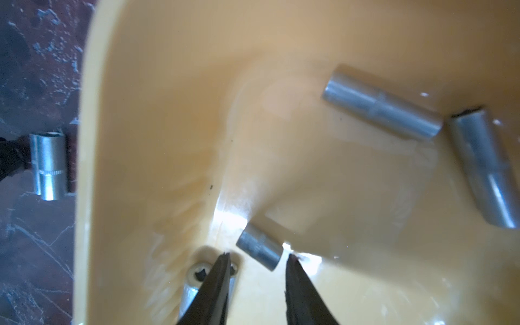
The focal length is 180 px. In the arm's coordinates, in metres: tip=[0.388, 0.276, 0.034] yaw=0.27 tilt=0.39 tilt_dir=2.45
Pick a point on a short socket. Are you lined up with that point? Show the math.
Short socket: pixel (258, 250)
Spot straight below the gripper: (260, 252)
Error right in the picture ≈ -0.001 m
Error up in the picture ≈ 0.001 m
Picture right, in the arm's axes = (cos(yaw), sin(yaw)) = (cos(0.27), sin(0.27)) = (0.964, 0.267)
Picture up, in the arm's axes = (-sin(yaw), cos(yaw)) = (-0.267, 0.964)
Move = error right × picture right + error up × picture up = -0.001 × (0.964, 0.267) + 0.001 × (-0.267, 0.964) = (-0.001, 0.001) m
Target = tip + move = (0.388, 0.276) + (-0.001, 0.001) = (0.387, 0.277) m
Distance to move = √((-0.001)² + 0.001²) = 0.001 m
Lined up (within 0.02 m)? 0.001 < 0.02, so yes
